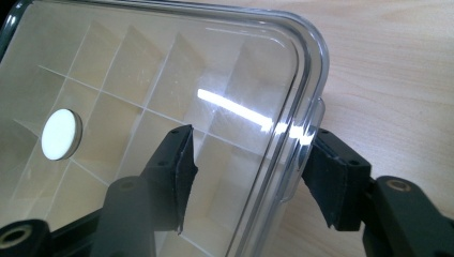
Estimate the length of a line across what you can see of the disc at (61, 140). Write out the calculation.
Physical size ~ 3.5 cm
Opposite edges: (61, 109), (61, 159)
Apparent size = 159 - 109 = 50 px
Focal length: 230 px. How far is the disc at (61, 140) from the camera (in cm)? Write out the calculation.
Depth = focal length * physical size / apparent size = 230 * 3.5 / 50 = 16.1 cm
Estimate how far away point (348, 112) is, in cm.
16.2
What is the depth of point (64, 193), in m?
0.203
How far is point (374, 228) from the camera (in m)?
0.067
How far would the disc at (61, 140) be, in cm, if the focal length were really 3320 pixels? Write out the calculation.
Depth = focal length * physical size / apparent size = 3320 * 3.5 / 50 = 232.4 cm
